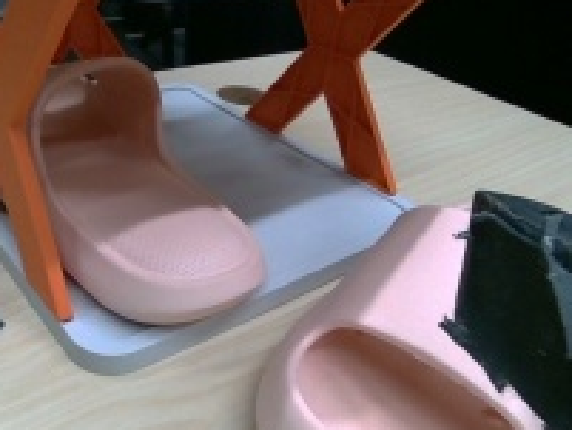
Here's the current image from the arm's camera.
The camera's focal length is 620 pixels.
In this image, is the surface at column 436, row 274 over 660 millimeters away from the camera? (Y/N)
N
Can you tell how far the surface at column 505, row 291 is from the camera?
96 millimeters from the camera.
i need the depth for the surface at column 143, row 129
Approximately 363 millimeters.
